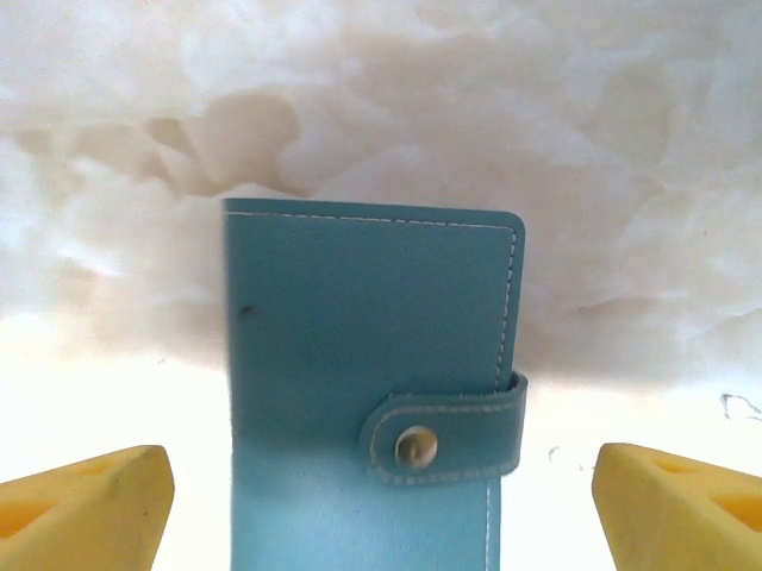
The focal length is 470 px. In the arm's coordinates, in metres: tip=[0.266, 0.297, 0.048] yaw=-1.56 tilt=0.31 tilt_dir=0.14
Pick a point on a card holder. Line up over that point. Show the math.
Card holder: pixel (379, 393)
Going straight down, the gripper lands at: (386, 438)
Offset right in the picture: about -0.002 m
Offset up in the picture: about 0.010 m
Picture right, in the arm's axes = (cos(yaw), sin(yaw)) = (cos(-1.56), sin(-1.56)) = (0.011, -1.000)
Picture up, in the arm's axes = (-sin(yaw), cos(yaw)) = (1.000, 0.011)
Move = offset right * picture right + offset up * picture up = -0.002 * (0.011, -1.000) + 0.010 * (1.000, 0.011) = (0.010, 0.002) m
New position = tip + move = (0.266, 0.297) + (0.010, 0.002) = (0.276, 0.299) m
Distance to move = sqrt(0.010^2 + 0.002^2) = 0.010 m
Lined up already (within 0.02 m)? 0.010 < 0.02, so yes
